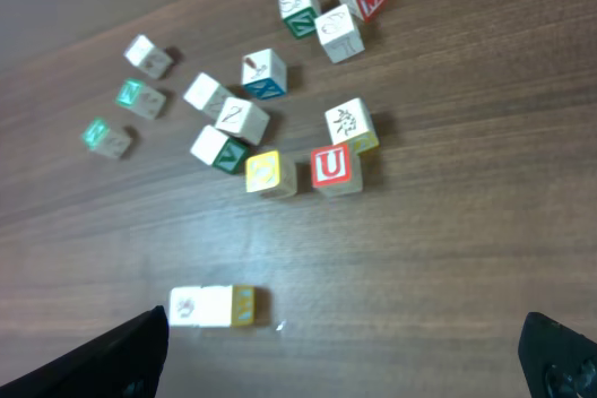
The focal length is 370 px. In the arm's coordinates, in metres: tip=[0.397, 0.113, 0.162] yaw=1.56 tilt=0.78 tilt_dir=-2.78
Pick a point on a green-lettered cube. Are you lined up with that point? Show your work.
Green-lettered cube: at (219, 150)
Where the gripper would land if lowered vertically: (429, 314)
Gap right in the picture: about -0.167 m
Gap up in the picture: about 0.132 m
Picture right, in the arm's axes = (cos(yaw), sin(yaw)) = (cos(1.56), sin(1.56)) = (0.011, 1.000)
Picture up, in the arm's axes = (-sin(yaw), cos(yaw)) = (-1.000, 0.011)
Move = gap right * picture right + gap up * picture up = -0.167 * (0.011, 1.000) + 0.132 * (-1.000, 0.011) = (-0.134, -0.166) m
Goal = tip + move = (0.397, 0.113) + (-0.134, -0.166) = (0.263, -0.053) m
Length of the move = sqrt((-0.134)^2 + (-0.166)^2) = 0.213 m
Lined up (within 0.02 m)? 0.213 >= 0.02, so no
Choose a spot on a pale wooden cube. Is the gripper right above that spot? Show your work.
Pale wooden cube: at (147, 57)
Where the gripper would land if lowered vertically: (429, 314)
Gap right in the picture: about -0.281 m
Gap up in the picture: about 0.259 m
Picture right, in the arm's axes = (cos(yaw), sin(yaw)) = (cos(1.56), sin(1.56)) = (0.011, 1.000)
Picture up, in the arm's axes = (-sin(yaw), cos(yaw)) = (-1.000, 0.011)
Move = gap right * picture right + gap up * picture up = -0.281 * (0.011, 1.000) + 0.259 * (-1.000, 0.011) = (-0.262, -0.278) m
Goal = tip + move = (0.397, 0.113) + (-0.262, -0.278) = (0.135, -0.165) m
Length of the move = sqrt((-0.262)^2 + (-0.278)^2) = 0.382 m
Lined up (within 0.02 m)? 0.382 >= 0.02, so no
